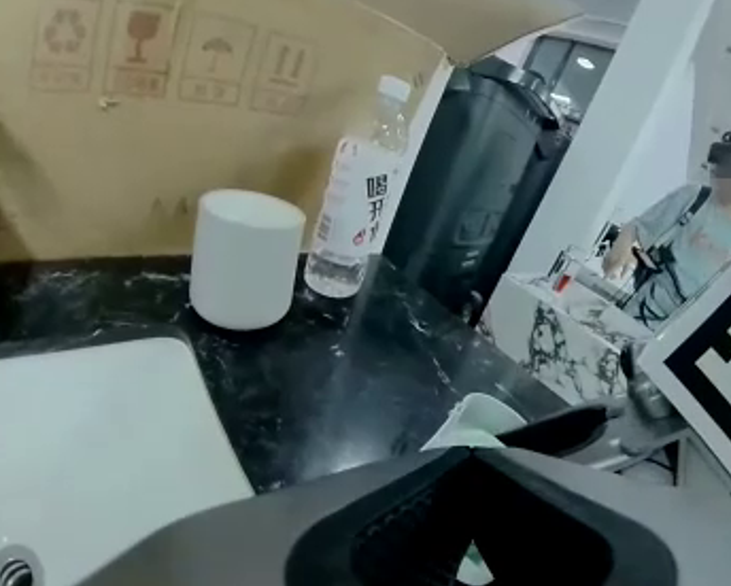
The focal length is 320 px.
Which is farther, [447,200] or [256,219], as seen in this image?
[447,200]

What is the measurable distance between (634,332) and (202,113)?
1.188 metres

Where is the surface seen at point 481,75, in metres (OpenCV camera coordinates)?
(0.266, -0.582, 0.710)

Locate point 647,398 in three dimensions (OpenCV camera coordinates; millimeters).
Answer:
(114, 47, 96)

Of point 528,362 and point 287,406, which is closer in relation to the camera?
point 287,406

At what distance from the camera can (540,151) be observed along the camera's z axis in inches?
46.24

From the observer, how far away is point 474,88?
0.734 meters

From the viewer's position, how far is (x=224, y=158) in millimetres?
295

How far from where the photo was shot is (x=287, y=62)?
255 mm

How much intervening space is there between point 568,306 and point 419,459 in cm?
112.7

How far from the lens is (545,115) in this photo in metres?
0.878

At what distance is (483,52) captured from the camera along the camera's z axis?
1.034 feet

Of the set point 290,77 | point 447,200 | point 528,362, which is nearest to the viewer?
point 290,77

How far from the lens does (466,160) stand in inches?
33.50

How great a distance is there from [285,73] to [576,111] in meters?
5.199

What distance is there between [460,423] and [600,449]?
0.365ft

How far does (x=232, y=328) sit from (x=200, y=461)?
4.29 inches

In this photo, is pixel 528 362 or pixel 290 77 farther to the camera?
pixel 528 362

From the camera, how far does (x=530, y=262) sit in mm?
1220

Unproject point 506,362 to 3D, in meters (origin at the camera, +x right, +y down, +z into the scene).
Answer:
(0.154, 0.080, 0.331)

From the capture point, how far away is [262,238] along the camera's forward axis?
0.237m

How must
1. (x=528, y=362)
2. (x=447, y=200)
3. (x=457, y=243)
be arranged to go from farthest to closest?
(x=457, y=243) > (x=447, y=200) > (x=528, y=362)

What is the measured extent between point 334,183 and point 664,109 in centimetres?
137.9
